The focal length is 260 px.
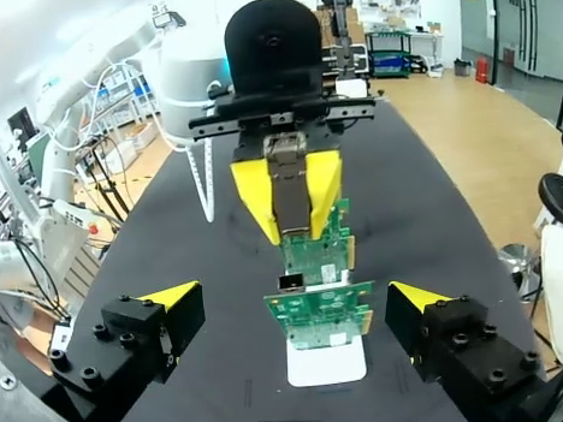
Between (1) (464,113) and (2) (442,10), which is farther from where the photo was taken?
(2) (442,10)

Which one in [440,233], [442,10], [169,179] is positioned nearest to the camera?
[440,233]

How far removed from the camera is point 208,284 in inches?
13.38

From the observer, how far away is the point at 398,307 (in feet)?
0.31

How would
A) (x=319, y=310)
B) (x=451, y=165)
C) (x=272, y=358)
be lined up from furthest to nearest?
(x=451, y=165) > (x=272, y=358) > (x=319, y=310)

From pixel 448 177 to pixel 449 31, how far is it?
4.43 meters

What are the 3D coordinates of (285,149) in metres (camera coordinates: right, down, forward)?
(0.002, -0.028, 0.114)

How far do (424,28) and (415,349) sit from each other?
177.13 inches

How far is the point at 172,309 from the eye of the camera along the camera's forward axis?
80 mm

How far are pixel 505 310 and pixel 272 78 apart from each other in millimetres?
354

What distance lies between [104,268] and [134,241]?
0.09 m

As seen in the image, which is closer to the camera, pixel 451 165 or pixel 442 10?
pixel 451 165

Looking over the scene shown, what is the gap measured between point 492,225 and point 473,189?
31.9 centimetres

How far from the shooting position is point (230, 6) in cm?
269.9

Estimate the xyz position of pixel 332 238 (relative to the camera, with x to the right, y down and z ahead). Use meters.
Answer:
(0.046, 0.025, 0.225)

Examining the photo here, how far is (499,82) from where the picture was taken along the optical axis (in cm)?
244.0

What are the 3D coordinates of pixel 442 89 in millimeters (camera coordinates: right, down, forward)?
(2059, -1571, 2532)

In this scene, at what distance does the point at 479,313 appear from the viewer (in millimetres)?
57

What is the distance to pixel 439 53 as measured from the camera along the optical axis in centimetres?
294.7

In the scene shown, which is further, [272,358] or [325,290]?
[272,358]

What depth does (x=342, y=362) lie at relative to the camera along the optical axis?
22.1 cm

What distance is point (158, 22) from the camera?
8.786 ft

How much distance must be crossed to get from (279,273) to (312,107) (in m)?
0.23
